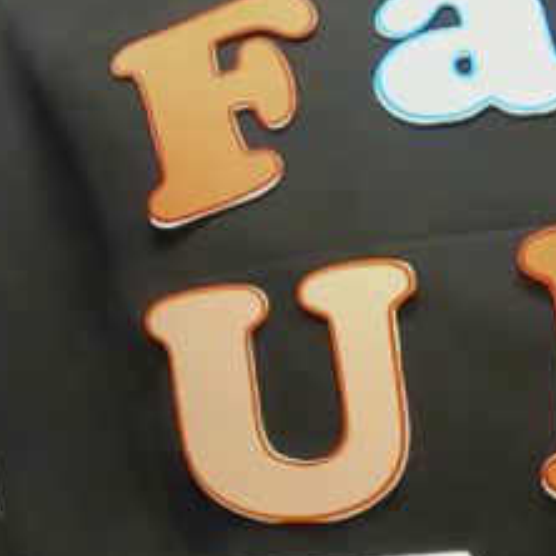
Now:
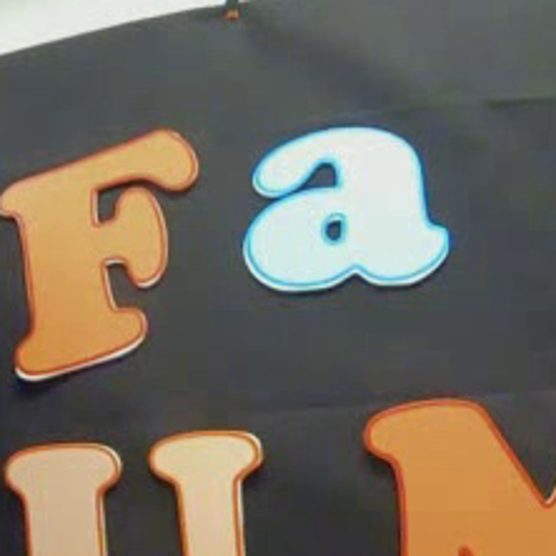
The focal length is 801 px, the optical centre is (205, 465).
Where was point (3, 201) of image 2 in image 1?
[119, 62]
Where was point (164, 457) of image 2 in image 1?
[313, 290]
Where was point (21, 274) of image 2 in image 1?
[146, 127]
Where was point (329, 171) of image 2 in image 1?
[450, 12]
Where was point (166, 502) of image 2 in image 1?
[318, 336]
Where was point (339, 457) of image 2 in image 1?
[494, 280]
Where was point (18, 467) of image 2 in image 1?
[160, 314]
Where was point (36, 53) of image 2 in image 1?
out of view
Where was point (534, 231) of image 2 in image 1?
out of view
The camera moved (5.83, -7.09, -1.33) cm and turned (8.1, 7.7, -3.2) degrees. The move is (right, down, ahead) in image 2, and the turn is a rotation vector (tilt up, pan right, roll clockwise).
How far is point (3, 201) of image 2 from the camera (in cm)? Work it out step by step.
Match in image 1: (119, 62)
Lens distortion: too large to triangulate
Depth ≈ 102.6 cm
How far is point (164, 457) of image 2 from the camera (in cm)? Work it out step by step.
Match in image 1: (313, 290)
Lens distortion: too large to triangulate
Depth ≈ 90.3 cm
